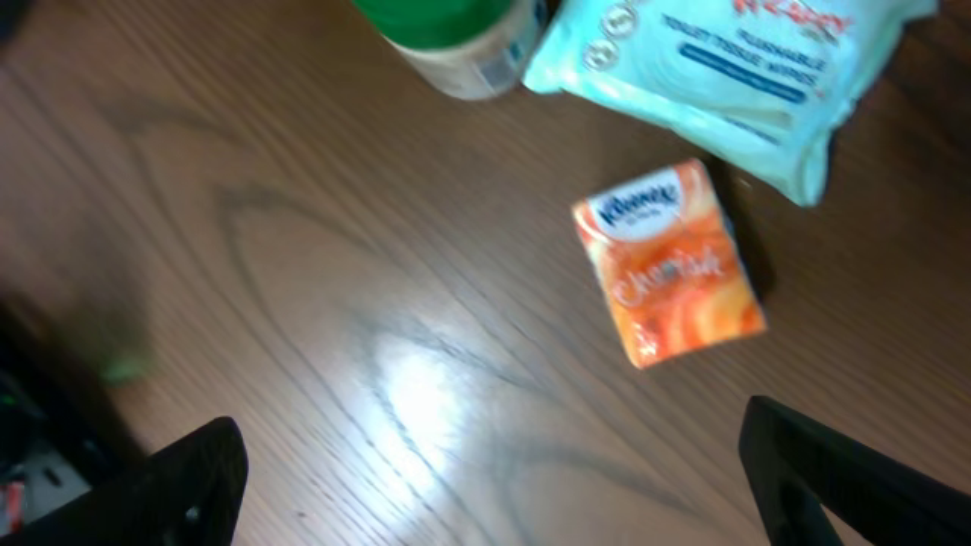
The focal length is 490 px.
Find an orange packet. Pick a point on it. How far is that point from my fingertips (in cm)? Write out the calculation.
Where the fingertips would meet: at (480, 451), depth ≈ 9.5 cm
Orange packet: at (653, 229), depth ≈ 19.3 cm
Forward = object depth - fingertip depth = 19.3 - 9.5 = 9.8 cm
Right of the fingertips ≈ 6.8 cm
Down from the fingertips ≈ -5.1 cm
Total distance = sqrt(forward^2 + right^2 + down^2) = sqrt(9.8^2 + 6.8^2 + (-5.1)^2) = 13.0 cm
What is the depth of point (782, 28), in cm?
18.0
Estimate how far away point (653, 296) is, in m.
0.194
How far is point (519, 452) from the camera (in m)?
0.239
